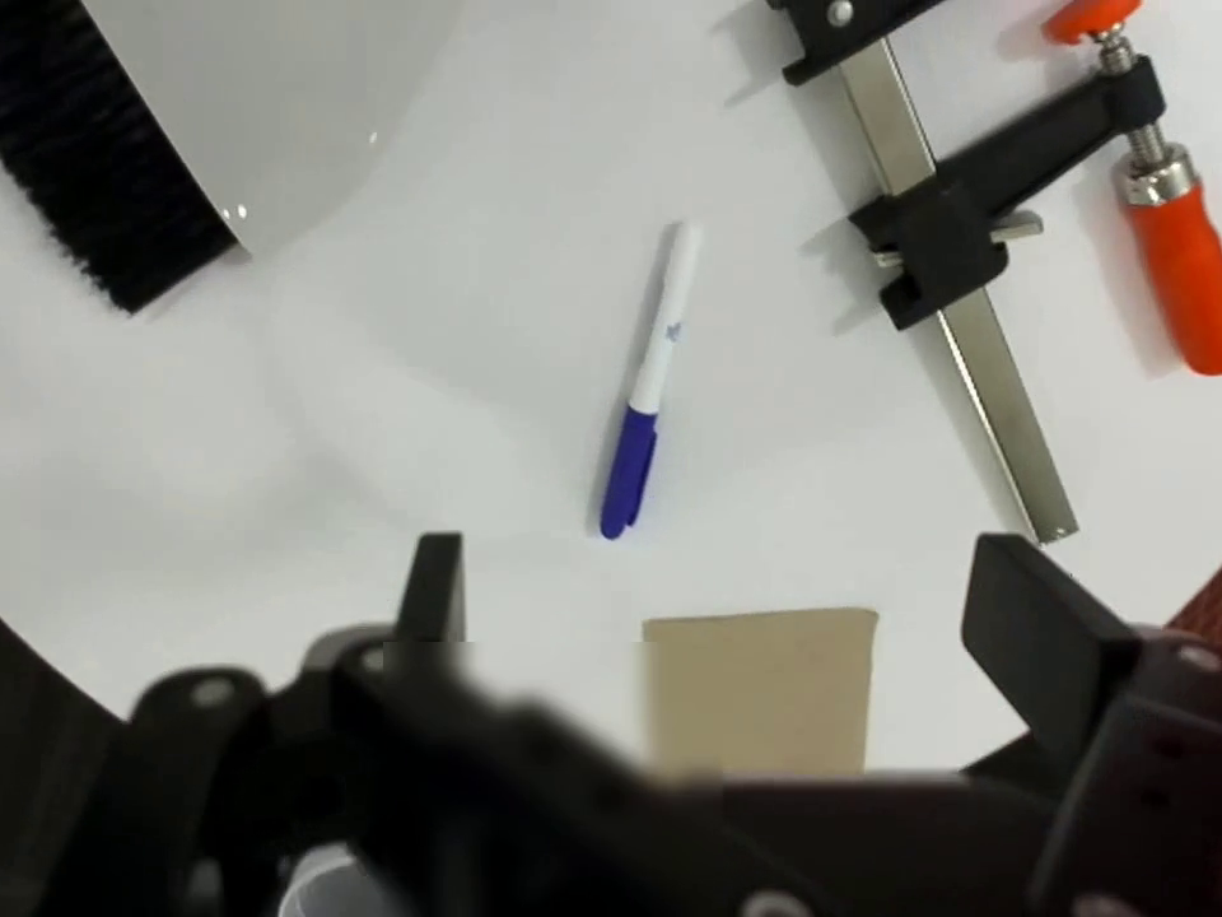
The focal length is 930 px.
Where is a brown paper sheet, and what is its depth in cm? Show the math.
Pixel: (759, 676)
Opposite edges: (648, 694), (869, 692)
Size in the image = sqrt((869 - 648)**2 + (694 - 692)**2) = 221 px
Real size ~ 10.8 cm
Depth = focal length * real size / size in the image = 930 * 10.8 / 221 = 45.4 cm
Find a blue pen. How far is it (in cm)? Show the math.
Pixel: (634, 454)
Opposite edges: (614, 538), (690, 222)
Size in the image = sqrt((690 - 614)**2 + (538 - 222)**2) = 325 px
Real size ~ 13.7 cm
Depth = focal length * real size / size in the image = 930 * 13.7 / 325 = 39.2 cm
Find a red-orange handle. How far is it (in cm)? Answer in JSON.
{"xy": [1183, 246], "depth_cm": 33.8}
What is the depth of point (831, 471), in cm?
39.5
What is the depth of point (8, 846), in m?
1.69
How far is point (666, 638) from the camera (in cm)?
44.0
